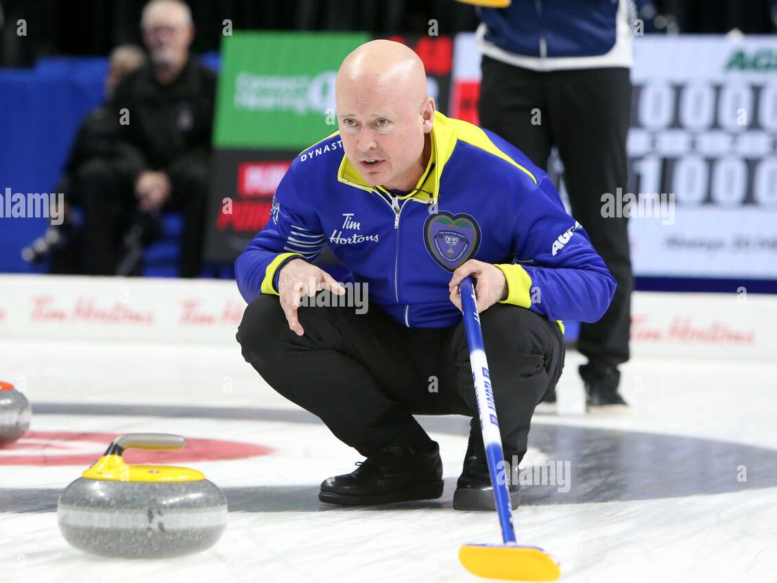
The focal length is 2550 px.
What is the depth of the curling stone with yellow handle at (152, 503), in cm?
394.5
